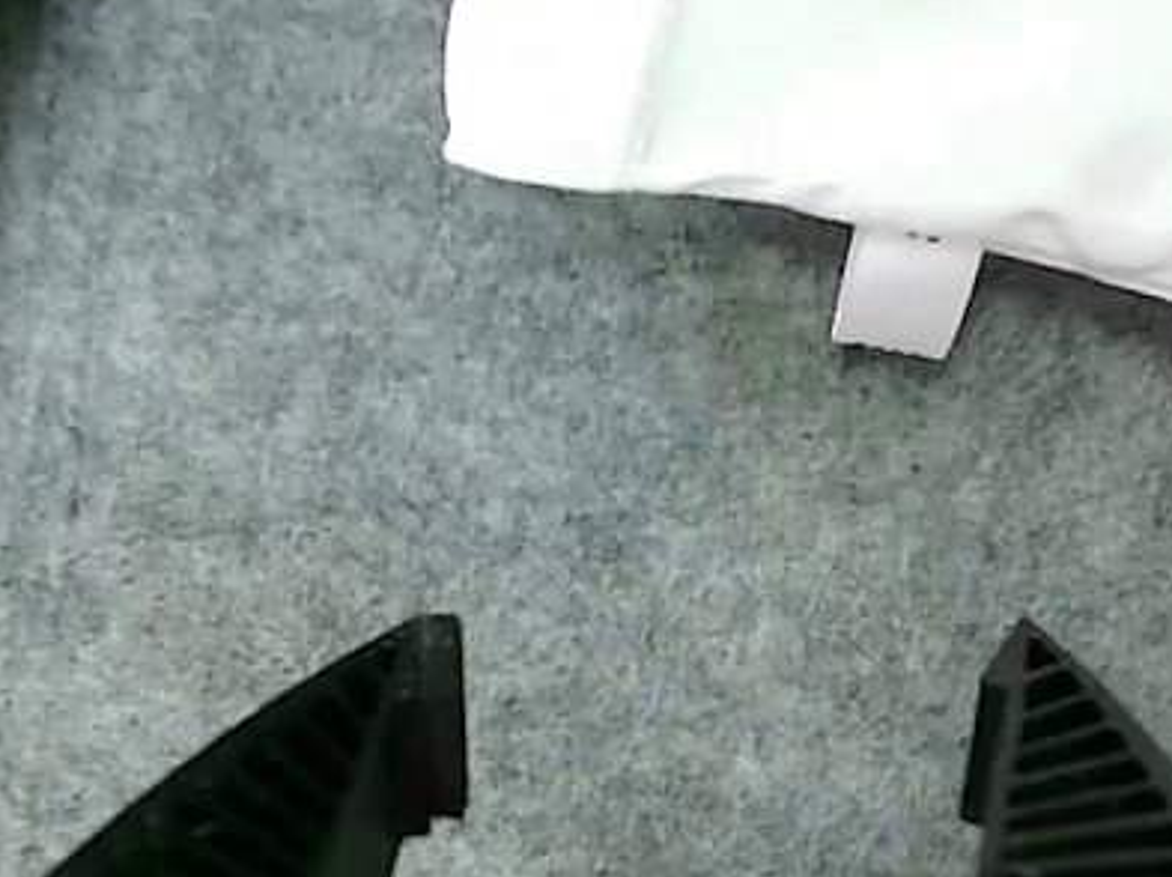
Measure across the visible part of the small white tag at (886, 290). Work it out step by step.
Actual span ≈ 1.5 cm
Endpoints: (842, 283), (968, 304)
Span in pixels = √((968 - 842)² + (304 - 283)²) = 128 px
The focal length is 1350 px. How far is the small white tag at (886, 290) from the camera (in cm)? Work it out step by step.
Distance = focal length × actual span / span in pixels = 1350 × 1.5 / 128 = 15.8 cm
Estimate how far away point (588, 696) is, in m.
0.188
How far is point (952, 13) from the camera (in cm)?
13.9
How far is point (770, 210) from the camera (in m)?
0.170
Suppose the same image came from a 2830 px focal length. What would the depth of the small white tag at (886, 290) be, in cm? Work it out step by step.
Distance = focal length × actual span / span in pixels = 2830 × 1.5 / 128 = 33.2 cm
